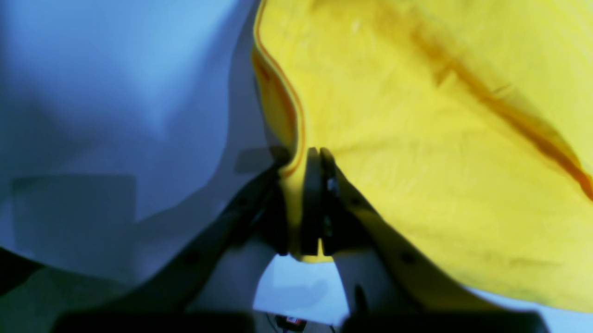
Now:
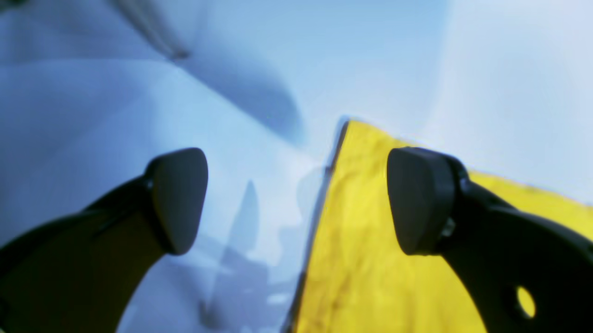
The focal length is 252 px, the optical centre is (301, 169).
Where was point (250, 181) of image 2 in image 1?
out of view
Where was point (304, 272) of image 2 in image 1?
out of view
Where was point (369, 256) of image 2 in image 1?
out of view
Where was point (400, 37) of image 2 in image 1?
out of view
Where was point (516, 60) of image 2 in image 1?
out of view
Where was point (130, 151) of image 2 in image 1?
out of view
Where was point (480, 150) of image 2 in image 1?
out of view
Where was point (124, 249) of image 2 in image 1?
on the gripper
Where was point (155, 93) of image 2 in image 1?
out of view
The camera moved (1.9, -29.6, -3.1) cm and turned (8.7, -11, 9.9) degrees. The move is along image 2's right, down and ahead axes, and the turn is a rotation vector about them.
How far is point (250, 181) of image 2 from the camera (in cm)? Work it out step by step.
Match in image 1: out of view, so can't triangulate
Depth ≈ 18.0 cm
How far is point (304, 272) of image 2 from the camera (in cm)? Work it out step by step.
Match in image 1: out of view, so can't triangulate
Depth ≈ 17.8 cm
